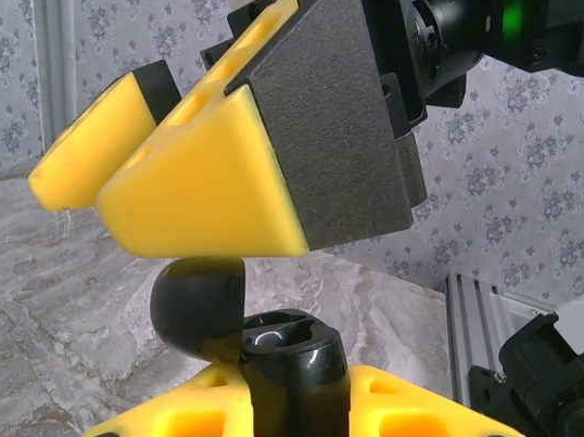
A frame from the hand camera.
[request] How far is pixel column 39, row 117 from where the picture was taken?
[reply] The depth is 74.0 centimetres.
[request] How far is the glossy black round charging case @ column 290, row 416 from where the picture was taken?
[reply] The depth is 7.3 centimetres.
[request] How far is pixel column 555, row 176 from where the picture was taken?
[reply] The depth is 60.1 centimetres.
